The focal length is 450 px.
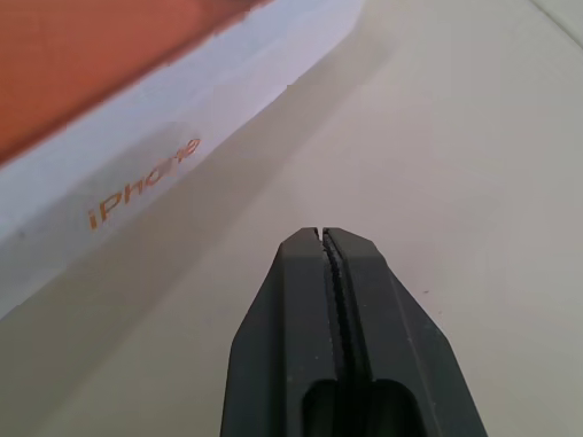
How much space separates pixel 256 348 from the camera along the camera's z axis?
2.53 inches

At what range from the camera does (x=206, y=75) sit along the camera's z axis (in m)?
0.102

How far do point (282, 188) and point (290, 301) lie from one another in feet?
0.227

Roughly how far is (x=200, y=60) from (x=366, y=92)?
0.079 meters

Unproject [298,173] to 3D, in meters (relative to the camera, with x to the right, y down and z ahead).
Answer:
(0.002, -0.014, 0.138)

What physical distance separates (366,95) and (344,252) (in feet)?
0.323

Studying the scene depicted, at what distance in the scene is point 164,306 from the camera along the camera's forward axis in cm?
10.4

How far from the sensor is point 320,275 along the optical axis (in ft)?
0.242

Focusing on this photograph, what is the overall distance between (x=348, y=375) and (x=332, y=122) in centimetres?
10.4

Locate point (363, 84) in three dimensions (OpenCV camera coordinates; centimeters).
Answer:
(2.6, -4.8, 16.3)

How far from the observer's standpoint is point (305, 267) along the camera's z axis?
0.075 metres

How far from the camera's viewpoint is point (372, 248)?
8.1 cm

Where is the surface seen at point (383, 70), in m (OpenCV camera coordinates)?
(0.035, -0.056, 0.169)

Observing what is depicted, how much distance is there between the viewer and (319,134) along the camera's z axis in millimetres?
147

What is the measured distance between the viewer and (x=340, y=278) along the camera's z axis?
7.4cm

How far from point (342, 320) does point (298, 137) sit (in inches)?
3.38

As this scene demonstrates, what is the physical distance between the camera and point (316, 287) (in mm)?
71
